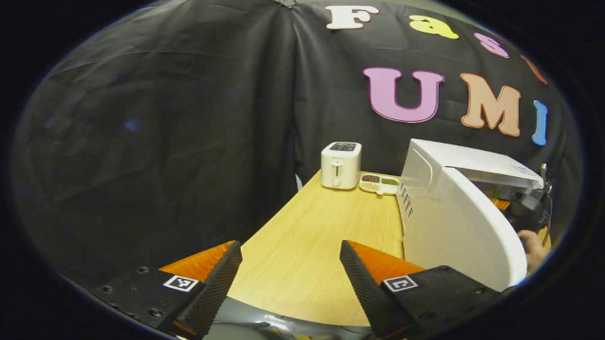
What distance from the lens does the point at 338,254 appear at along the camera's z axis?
14.05 inches

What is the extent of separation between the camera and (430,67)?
52.0 centimetres

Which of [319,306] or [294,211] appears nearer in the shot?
[319,306]

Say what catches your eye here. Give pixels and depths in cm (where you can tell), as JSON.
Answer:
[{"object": "wooden tabletop", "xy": [317, 242], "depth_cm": 39.2}, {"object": "white microwave oven", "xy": [468, 193]}]

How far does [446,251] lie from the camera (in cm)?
18.1

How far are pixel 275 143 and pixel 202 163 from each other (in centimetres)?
33.8

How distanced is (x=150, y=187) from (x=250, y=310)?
0.373 m

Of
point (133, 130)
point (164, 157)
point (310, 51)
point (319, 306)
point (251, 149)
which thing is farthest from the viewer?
point (310, 51)

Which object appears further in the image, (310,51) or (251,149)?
(310,51)

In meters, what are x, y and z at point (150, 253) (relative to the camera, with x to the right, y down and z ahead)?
(-0.401, 0.252, 0.341)

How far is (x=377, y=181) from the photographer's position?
27.13 inches

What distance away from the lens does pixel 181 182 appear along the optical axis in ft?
1.386

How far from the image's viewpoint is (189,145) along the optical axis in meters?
0.425

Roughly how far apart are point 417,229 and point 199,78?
654mm

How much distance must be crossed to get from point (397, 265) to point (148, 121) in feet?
1.649

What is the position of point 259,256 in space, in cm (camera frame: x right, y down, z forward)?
(-8.5, 19.8, 34.2)

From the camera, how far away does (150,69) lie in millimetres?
278

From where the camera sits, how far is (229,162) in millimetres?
540
